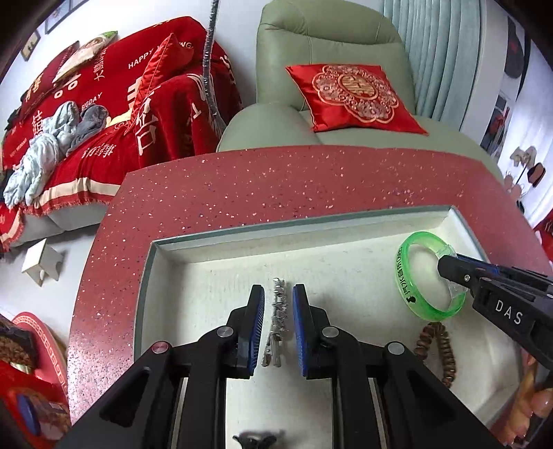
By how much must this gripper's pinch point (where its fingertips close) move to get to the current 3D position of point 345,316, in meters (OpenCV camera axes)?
(0.049, 0.024, 0.013)

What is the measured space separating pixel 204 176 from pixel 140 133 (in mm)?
410

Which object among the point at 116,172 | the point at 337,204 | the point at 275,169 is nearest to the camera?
the point at 337,204

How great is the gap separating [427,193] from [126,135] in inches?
34.61

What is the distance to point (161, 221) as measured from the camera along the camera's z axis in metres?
0.210

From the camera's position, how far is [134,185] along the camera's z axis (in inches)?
10.06

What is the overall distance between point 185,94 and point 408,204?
58.3cm

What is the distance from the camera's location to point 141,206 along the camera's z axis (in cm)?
22.7

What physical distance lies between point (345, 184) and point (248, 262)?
150 millimetres

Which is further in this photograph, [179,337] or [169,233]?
[169,233]

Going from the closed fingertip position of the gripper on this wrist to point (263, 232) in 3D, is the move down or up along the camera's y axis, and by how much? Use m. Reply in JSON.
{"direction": "up", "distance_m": 0.037}

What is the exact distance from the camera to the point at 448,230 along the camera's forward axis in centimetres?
18.0

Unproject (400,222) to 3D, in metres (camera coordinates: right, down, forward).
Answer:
(0.112, -0.013, 0.175)

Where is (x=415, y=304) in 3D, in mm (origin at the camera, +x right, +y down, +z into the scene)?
(94, 47, 120)

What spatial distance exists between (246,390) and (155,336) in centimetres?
7.3

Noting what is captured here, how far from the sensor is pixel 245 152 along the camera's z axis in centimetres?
28.6

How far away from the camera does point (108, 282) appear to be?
16.3cm

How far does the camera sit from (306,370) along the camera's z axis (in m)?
0.063

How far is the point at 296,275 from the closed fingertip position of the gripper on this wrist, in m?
0.038

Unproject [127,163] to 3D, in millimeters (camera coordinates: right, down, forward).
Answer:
(-503, -242, 548)

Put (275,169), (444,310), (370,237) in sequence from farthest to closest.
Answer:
(275,169) → (370,237) → (444,310)

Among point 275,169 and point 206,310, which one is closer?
point 206,310

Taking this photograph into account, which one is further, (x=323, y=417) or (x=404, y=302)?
(x=404, y=302)

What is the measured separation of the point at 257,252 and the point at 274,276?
24 mm

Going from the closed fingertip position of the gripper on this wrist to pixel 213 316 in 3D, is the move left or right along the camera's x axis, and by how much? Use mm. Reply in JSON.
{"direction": "left", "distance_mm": 49}

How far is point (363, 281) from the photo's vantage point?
0.160 m

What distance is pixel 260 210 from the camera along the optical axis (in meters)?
0.215
